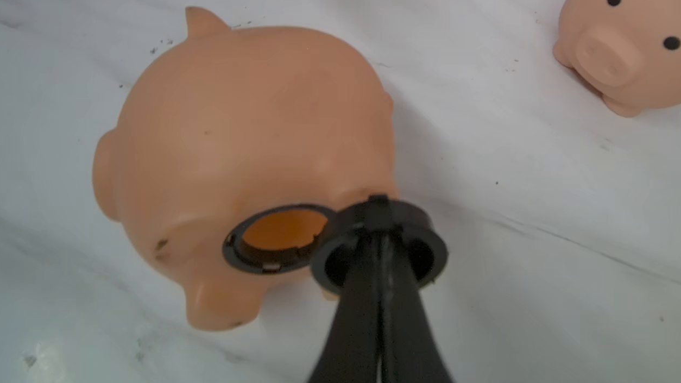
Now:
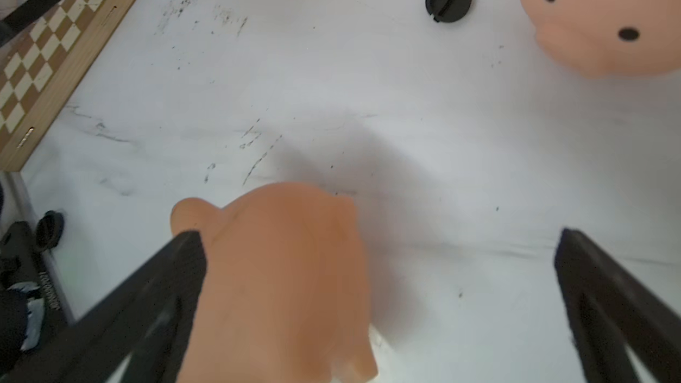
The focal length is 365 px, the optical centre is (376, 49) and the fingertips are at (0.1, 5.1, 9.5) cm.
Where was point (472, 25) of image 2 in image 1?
[492, 36]
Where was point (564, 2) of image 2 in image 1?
[626, 7]
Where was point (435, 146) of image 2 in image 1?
[445, 111]
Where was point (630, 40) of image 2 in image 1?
[670, 49]
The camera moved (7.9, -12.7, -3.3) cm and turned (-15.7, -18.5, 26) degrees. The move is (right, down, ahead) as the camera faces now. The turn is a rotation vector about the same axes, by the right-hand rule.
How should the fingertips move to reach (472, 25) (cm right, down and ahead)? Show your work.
Same point in image 1: (492, 36)
Lens distortion: small
Corrected for the turn = (492, 36) rotated by (15.7, 18.5, -26) degrees = (605, -172)
Disparity in y = -172 - 25 = -197 px
Pixels from centre = -172 - 49 = -221 px
Depth = (focal length * move down - pixels from centre * move ahead) / disparity = (365 * (-12.7) - (-221) * (-3.3)) / (-197) = (-4635.5 - 729.3) / (-197) = -5364.8 / (-197) = 27.2 cm
Right of the camera = (x - centre x) * depth / focal length = (472 - 376) * 27.2 / 365 = 7.2 cm
Down from the camera = (y - centre y) * depth / focal length = (25 - 49) * 27.2 / 365 = -1.8 cm
Offset = (right, down, depth) - fingertips = (7.2, -1.8, 27.2) - (0.1, 5.1, 9.5) = (7.1, -6.9, 17.7) cm
Would the fingertips close on that exact spot? no
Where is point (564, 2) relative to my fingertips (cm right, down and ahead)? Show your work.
Same point in image 1: (626, 7)
Lens distortion: small
Corrected for the turn = (626, 7) rotated by (15.7, 18.5, -26) degrees = (813, -342)
Disparity in y = -342 - 2 = -344 px
Pixels from centre = -342 - 49 = -391 px
Depth = (focal length * move down - pixels from centre * move ahead) / disparity = (365 * (-12.7) - (-391) * (-3.3)) / (-344) = (-4635.5 - 1290.3) / (-344) = -5925.8 / (-344) = 17.2 cm
Right of the camera: about 8.9 cm
Down from the camera: about -2.0 cm
Offset = (right, down, depth) - fingertips = (8.9, -2.0, 17.2) - (0.1, 5.1, 9.5) = (8.8, -7.1, 7.7) cm
Would the fingertips close on that exact spot? no
